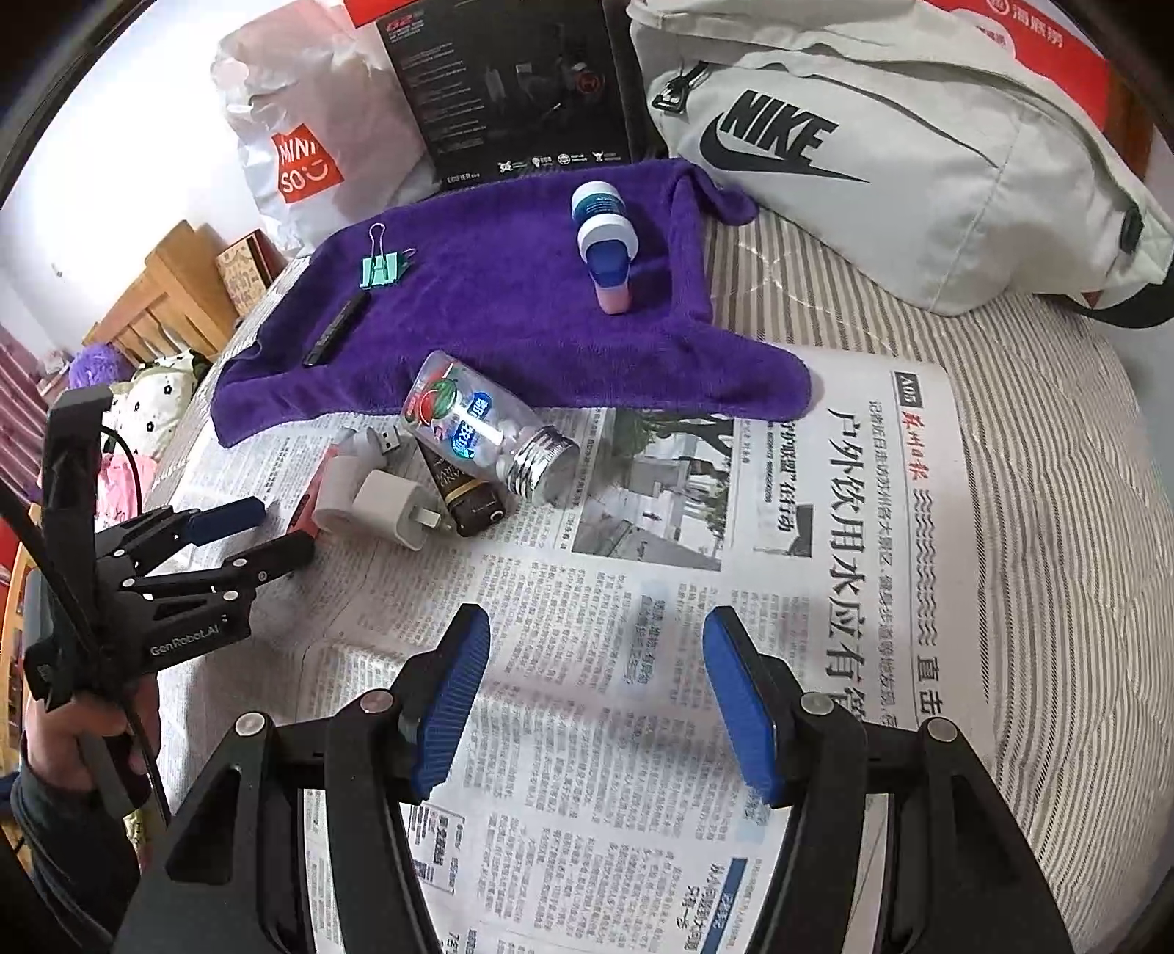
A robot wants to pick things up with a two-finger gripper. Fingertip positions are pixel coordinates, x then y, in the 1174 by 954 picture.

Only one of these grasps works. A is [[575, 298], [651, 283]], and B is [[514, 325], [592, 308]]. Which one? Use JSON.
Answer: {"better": "A", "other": "finger_hits_object"}

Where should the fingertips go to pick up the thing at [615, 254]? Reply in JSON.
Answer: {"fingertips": [[574, 296], [651, 285]]}

